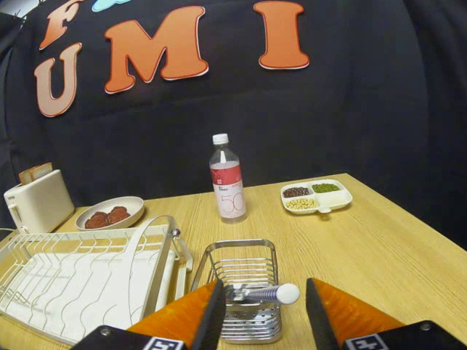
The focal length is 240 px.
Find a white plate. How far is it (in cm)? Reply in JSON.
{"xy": [128, 202], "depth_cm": 56.0}
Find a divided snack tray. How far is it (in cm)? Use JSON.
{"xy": [332, 200], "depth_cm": 45.8}
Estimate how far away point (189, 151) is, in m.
0.671
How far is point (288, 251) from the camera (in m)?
0.343
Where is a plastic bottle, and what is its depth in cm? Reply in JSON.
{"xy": [225, 162], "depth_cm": 40.9}
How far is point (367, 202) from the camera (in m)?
0.463
